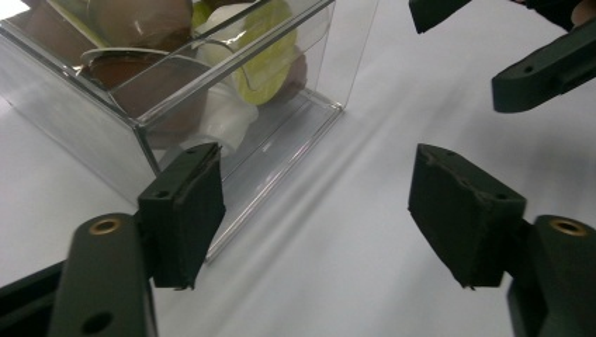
Need depth of pixel (250, 200) from the camera. Use centimetres. Reply in plain English.
=> It's roughly 19.2 centimetres from the lens.
How far off is pixel (324, 243) from whoever took this picture, in centimetres? Reply in plain English.
=> Pixel (324, 243) sits about 18.0 centimetres away.
Measured from the camera, is pixel (252, 221) farther than pixel (446, 131)? Reply YES or NO.
=> NO
Which is further off, pixel (404, 117) or pixel (342, 194)? Reply in plain English.
=> Looks like pixel (404, 117).
Please verify whether the lens is less than 40 centimetres from pixel (262, 190). Reply YES or NO.
=> YES
Pixel (324, 243) is how far from pixel (404, 117), in centimetres? Reply in plain English.
=> They're about 13.1 centimetres apart.
